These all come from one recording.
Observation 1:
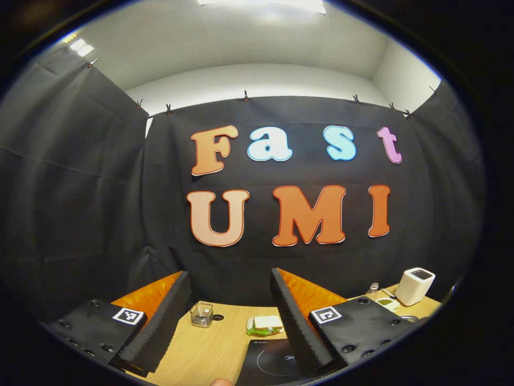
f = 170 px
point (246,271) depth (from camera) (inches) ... 30.2
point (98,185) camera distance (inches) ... 19.2
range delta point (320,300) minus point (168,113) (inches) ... -33.6
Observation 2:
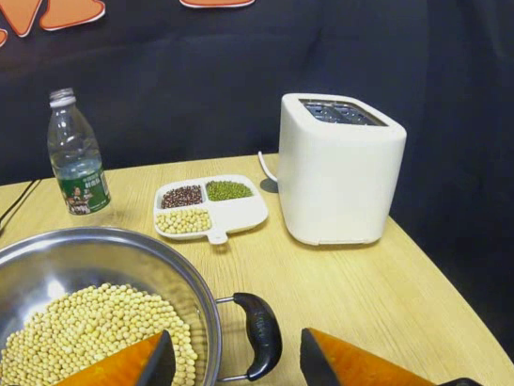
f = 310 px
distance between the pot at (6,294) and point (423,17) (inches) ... 38.6
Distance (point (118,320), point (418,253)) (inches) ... 13.2
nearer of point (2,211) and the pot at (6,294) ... pot at (6,294)
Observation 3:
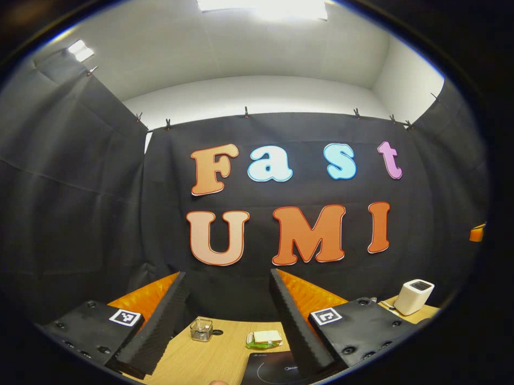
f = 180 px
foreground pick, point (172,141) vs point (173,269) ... point (173,269)
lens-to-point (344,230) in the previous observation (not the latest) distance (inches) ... 12.7
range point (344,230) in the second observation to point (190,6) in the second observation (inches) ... 21.4
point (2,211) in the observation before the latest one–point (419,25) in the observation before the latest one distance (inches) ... 40.3
